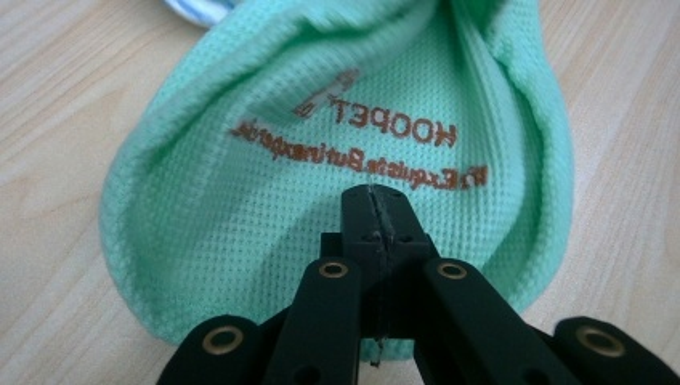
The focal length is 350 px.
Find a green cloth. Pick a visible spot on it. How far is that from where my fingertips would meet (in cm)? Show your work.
Where the fingertips would meet: at (369, 215), depth ≈ 11.4 cm
Green cloth: at (331, 95), depth ≈ 9.9 cm
Ahead = object depth - fingertip depth = 9.9 - 11.4 = -1.5 cm
Right of the fingertips ≈ -1.2 cm
Down from the fingertips ≈ -3.5 cm
Straight-line distance = √(ahead² + right² + down²) = √((-1.5)² + (-1.2)² + (-3.5)²) = 4.0 cm
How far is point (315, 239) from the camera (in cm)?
9.2
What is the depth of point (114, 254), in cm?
8.3
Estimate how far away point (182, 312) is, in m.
0.09
